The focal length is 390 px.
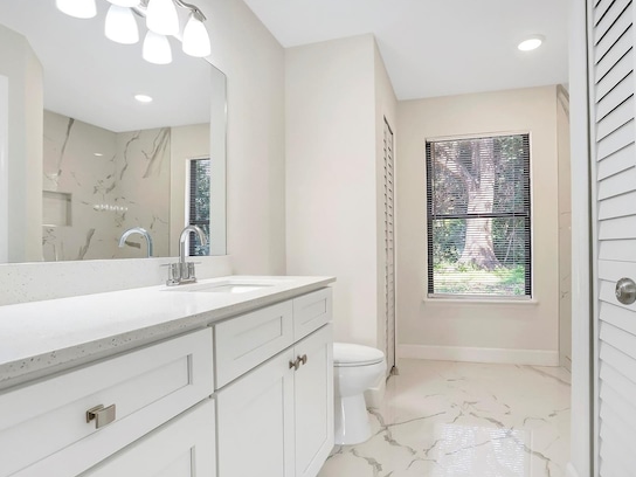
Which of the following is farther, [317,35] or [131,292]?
[317,35]

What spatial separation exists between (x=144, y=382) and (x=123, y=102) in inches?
45.2

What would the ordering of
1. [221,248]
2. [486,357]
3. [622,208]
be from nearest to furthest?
[622,208] < [221,248] < [486,357]

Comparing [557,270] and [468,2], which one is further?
[557,270]

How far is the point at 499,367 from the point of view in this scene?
325 cm

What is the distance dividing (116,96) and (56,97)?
0.26 meters

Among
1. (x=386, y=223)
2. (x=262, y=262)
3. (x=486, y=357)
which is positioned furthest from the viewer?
(x=486, y=357)

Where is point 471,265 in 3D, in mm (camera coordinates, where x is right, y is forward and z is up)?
(1386, 3506, -249)

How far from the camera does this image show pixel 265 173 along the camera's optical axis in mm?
2437

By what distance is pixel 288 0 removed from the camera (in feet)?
7.21

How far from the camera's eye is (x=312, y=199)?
8.60 ft

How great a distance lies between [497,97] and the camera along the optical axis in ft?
11.2

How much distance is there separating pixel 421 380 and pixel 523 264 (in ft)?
4.52

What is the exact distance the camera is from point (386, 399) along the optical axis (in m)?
2.61

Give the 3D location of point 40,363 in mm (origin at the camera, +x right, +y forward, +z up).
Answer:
(-381, 547, -171)

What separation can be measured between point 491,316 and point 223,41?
9.81 feet

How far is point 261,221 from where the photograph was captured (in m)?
2.37

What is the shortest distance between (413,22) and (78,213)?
2.14 metres

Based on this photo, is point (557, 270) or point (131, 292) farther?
point (557, 270)

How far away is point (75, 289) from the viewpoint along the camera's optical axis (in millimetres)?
1242

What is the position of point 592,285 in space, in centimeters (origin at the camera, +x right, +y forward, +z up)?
(93, 131, -16)

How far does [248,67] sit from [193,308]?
5.77 feet

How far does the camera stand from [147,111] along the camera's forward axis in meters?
1.59
